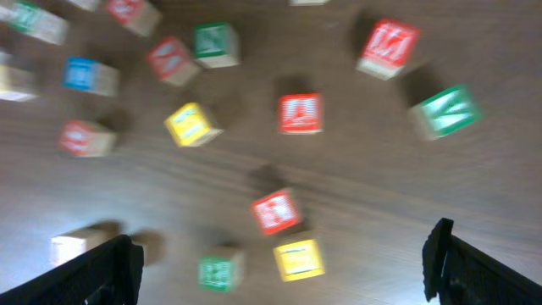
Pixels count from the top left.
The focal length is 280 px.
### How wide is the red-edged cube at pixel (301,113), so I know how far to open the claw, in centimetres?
3.5 cm.

